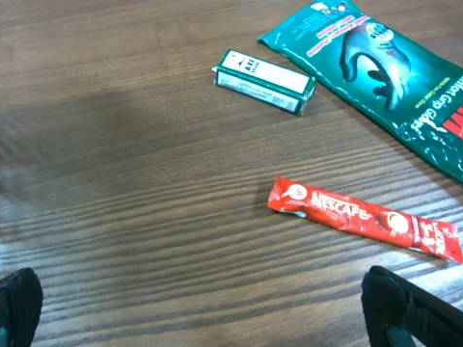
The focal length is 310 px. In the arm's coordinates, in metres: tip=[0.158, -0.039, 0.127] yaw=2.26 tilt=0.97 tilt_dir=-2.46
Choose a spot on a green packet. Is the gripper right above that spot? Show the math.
Green packet: pixel (430, 101)
Where the gripper would land: (197, 321)
Error right in the picture ≈ 0.225 m
Error up in the picture ≈ 0.197 m
Picture right, in the arm's axes = (cos(yaw), sin(yaw)) = (cos(2.26), sin(2.26)) = (-0.636, 0.772)
Picture up, in the arm's axes = (-sin(yaw), cos(yaw)) = (-0.772, -0.636)
Move = error right × picture right + error up × picture up = 0.225 × (-0.636, 0.772) + 0.197 × (-0.772, -0.636) = (-0.295, 0.048) m
Target = tip + move = (0.158, -0.039) + (-0.295, 0.048) = (-0.137, 0.009) m
Distance to move = √((-0.295)² + 0.048²) = 0.299 m
Lined up (within 0.02 m)? 0.299 ≥ 0.02, so no
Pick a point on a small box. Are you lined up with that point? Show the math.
Small box: pixel (248, 75)
Where the gripper would land: (197, 321)
Error right in the picture ≈ 0.044 m
Error up in the picture ≈ 0.214 m
Picture right, in the arm's axes = (cos(yaw), sin(yaw)) = (cos(2.26), sin(2.26)) = (-0.636, 0.772)
Picture up, in the arm's axes = (-sin(yaw), cos(yaw)) = (-0.772, -0.636)
Move = error right × picture right + error up × picture up = 0.044 × (-0.636, 0.772) + 0.214 × (-0.772, -0.636) = (-0.193, -0.102) m
Target = tip + move = (0.158, -0.039) + (-0.193, -0.102) = (-0.035, -0.141) m
Distance to move = √((-0.193)² + (-0.102)²) = 0.218 m
Lined up (within 0.02 m)? 0.218 ≥ 0.02, so no
